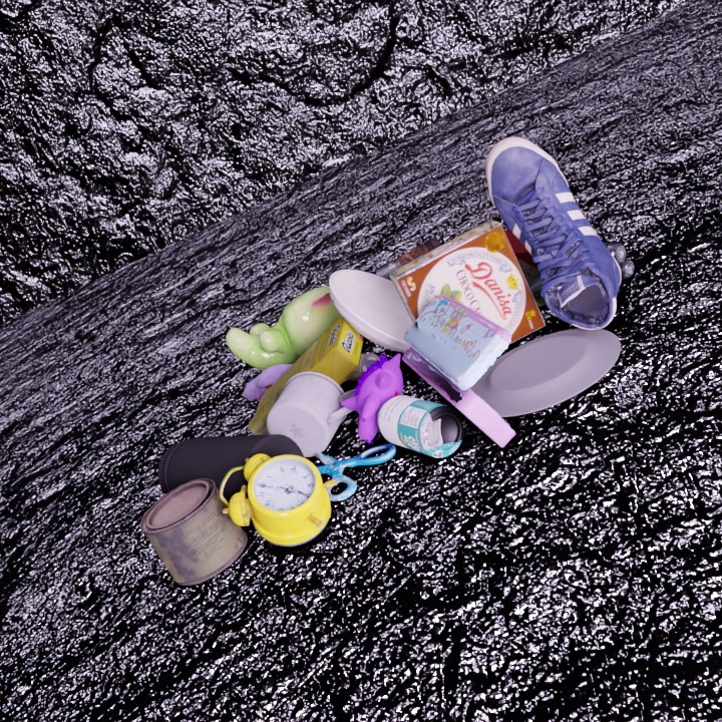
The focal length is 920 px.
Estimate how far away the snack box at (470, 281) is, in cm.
112.1
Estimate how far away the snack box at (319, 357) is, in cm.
120.9
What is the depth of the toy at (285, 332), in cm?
140.8
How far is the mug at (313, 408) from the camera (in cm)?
110.6
